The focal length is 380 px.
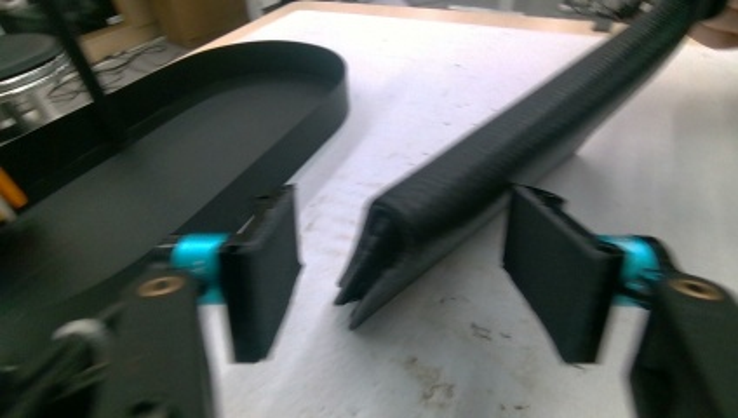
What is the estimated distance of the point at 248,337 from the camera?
0.08 metres

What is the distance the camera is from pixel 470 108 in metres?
0.29

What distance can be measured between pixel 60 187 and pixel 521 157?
0.28 m

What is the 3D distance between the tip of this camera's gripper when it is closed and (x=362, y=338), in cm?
6.4

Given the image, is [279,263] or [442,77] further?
[442,77]

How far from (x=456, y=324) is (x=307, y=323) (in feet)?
0.21

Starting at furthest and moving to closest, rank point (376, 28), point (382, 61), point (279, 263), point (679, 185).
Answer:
point (376, 28)
point (382, 61)
point (679, 185)
point (279, 263)

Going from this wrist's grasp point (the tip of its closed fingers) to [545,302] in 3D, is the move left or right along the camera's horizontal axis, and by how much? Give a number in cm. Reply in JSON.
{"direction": "right", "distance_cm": 3.3}

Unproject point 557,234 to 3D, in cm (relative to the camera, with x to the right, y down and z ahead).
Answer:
(4.2, 0.6, 8.4)

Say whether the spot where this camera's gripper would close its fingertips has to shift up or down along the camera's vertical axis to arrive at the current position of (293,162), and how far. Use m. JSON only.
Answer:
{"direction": "up", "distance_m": 0.036}

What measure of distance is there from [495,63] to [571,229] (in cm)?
31.1

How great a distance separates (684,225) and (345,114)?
0.22 meters

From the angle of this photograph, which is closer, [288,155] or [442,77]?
[288,155]

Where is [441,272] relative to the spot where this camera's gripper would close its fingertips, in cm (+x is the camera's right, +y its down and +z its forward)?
(2.4, 2.3, 6.6)

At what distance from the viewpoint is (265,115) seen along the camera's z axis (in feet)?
0.98

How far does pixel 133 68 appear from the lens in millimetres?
2061

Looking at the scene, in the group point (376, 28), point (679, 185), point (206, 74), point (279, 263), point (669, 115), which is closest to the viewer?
point (279, 263)

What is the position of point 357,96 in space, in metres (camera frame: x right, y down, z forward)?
(-0.010, -0.093, 0.315)

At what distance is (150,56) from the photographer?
2180 millimetres

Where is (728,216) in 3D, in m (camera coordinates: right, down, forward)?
(0.186, 0.004, 0.195)

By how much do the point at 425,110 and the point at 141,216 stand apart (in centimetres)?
20.7

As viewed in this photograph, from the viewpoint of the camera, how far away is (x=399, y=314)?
0.538 ft

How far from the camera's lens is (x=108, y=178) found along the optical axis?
0.25m

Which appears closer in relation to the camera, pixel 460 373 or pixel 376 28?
pixel 460 373

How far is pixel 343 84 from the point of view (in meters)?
0.27

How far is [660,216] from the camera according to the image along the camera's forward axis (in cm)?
19.7

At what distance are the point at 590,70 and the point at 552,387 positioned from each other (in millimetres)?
123
